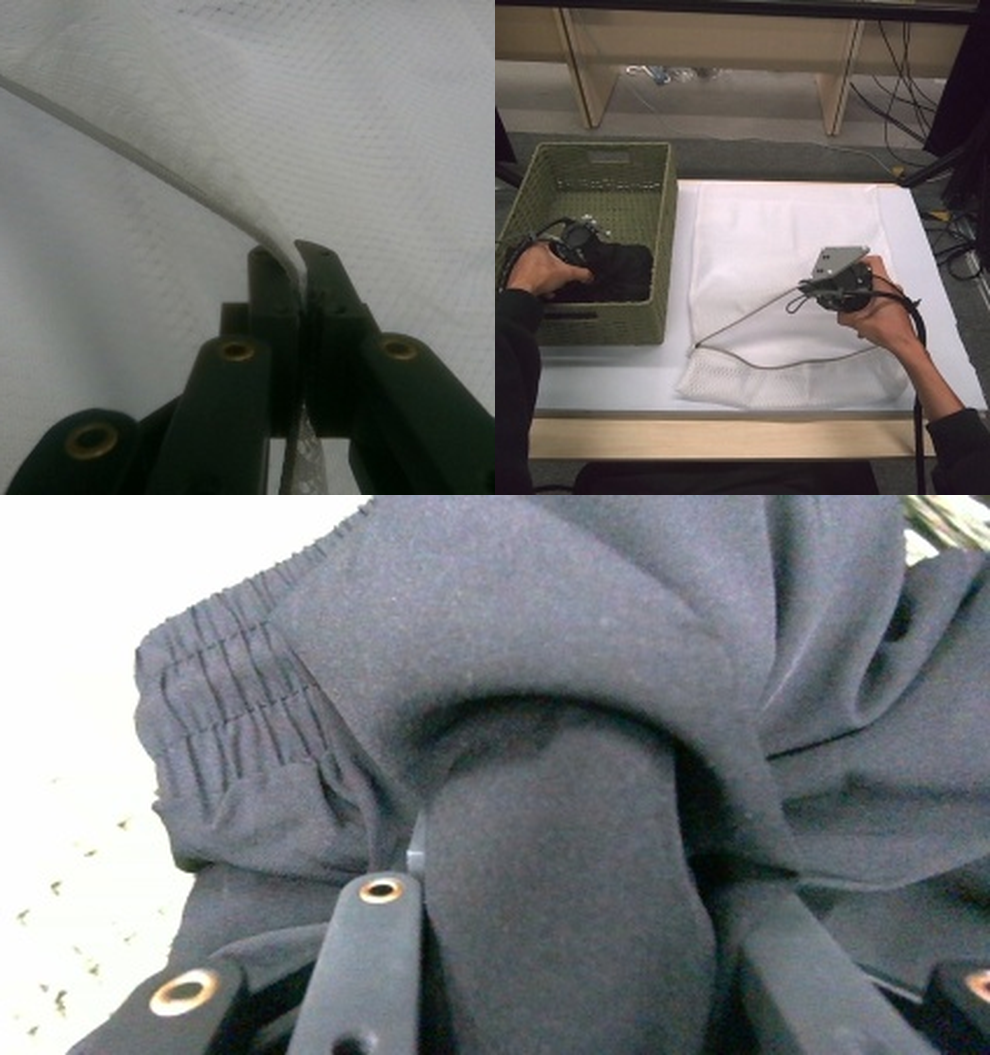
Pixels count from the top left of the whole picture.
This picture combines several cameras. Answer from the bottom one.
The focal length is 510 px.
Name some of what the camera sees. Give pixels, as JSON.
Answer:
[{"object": "black garment", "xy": [562, 635]}]

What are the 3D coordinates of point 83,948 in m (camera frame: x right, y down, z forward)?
(-0.108, 0.046, 0.132)

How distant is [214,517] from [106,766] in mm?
77

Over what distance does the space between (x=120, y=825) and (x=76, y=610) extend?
0.064 metres

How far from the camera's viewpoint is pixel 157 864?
0.125 meters

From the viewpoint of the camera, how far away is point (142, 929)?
126 mm

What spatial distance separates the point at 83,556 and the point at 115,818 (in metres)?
0.077

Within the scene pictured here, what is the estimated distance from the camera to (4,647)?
14.1 centimetres

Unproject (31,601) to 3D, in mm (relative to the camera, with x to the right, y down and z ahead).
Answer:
(-132, -50, 143)

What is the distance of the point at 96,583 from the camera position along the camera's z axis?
0.472ft

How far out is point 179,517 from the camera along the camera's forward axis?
0.479 feet

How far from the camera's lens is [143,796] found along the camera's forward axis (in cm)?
13.0

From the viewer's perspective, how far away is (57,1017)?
0.130 m

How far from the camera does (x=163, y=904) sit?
12.2 cm

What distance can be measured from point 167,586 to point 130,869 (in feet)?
0.261
